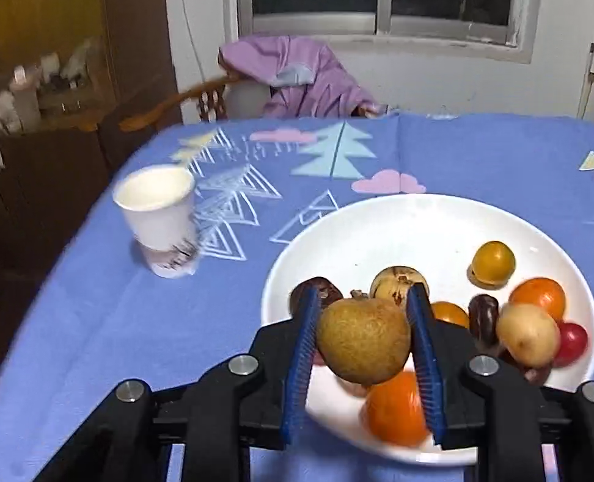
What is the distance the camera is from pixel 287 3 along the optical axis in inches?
49.45

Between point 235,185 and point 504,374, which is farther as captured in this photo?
point 235,185

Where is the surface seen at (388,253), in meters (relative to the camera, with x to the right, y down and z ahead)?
(0.083, 0.012, 0.337)

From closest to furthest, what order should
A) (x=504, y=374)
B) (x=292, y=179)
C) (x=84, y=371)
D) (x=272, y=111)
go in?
(x=504, y=374) < (x=84, y=371) < (x=292, y=179) < (x=272, y=111)

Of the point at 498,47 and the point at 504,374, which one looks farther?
the point at 498,47

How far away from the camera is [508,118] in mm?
550

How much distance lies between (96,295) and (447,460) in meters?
0.317

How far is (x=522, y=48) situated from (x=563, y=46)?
179 millimetres

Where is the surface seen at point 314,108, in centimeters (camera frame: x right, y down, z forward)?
(4.2, -36.9, 100.9)

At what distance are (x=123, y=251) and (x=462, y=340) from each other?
0.363 metres

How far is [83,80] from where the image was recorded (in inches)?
44.67

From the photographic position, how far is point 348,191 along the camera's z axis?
42.6 cm

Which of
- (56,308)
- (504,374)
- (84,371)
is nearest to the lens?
(504,374)

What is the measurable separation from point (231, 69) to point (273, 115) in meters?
0.197

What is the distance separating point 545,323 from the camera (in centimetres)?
19.3

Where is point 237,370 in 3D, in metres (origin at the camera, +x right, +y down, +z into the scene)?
(-0.014, 0.030, 0.082)

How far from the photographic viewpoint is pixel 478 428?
0.063 meters

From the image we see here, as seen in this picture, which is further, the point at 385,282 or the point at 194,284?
the point at 194,284

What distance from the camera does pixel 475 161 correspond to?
458mm

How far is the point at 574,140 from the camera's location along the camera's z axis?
1.598 feet

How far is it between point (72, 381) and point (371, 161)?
41.7 centimetres

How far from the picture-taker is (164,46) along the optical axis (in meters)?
1.195

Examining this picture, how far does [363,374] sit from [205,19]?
1419 millimetres
